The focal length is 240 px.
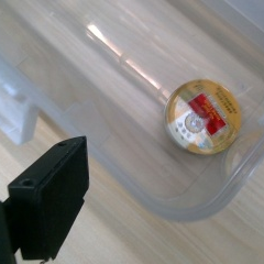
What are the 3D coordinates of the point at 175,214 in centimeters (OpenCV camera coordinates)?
(4.1, 7.6, 22.0)

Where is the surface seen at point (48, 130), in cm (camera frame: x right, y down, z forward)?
(-8.0, -0.2, 24.3)

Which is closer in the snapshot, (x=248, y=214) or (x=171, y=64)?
(x=248, y=214)

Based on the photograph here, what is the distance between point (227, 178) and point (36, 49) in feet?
0.779

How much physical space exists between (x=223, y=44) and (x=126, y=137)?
0.490 ft

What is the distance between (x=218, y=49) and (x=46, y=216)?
24.9 cm

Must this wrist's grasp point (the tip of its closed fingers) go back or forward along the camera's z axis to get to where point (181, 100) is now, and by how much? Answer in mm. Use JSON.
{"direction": "forward", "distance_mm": 101}

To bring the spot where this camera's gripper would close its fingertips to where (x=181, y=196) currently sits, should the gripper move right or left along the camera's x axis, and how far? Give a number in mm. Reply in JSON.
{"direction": "right", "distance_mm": 27}

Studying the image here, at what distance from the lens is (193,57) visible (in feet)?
0.836

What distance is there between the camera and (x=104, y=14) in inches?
10.68

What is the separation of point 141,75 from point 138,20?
2.64 inches

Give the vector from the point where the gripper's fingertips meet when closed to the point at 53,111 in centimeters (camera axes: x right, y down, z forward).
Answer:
(-6.6, -1.8, 3.3)

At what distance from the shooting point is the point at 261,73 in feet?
0.812

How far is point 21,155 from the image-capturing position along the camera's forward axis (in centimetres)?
23.9

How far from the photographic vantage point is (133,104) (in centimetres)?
24.6

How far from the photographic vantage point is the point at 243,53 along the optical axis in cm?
25.4

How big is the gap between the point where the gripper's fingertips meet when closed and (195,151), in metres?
0.099

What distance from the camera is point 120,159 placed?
23.4 centimetres

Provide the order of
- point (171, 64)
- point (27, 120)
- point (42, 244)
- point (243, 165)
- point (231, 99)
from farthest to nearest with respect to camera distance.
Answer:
1. point (171, 64)
2. point (243, 165)
3. point (231, 99)
4. point (27, 120)
5. point (42, 244)

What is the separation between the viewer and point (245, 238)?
0.211 m

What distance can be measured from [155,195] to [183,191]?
2.6 centimetres

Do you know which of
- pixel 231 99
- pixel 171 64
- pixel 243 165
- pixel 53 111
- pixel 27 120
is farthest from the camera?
pixel 171 64

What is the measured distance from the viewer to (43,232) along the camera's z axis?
68 millimetres

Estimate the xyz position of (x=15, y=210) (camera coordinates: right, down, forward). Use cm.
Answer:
(-3.1, 2.1, 6.7)

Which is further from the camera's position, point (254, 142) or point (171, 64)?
point (171, 64)

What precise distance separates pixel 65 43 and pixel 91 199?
0.166 metres
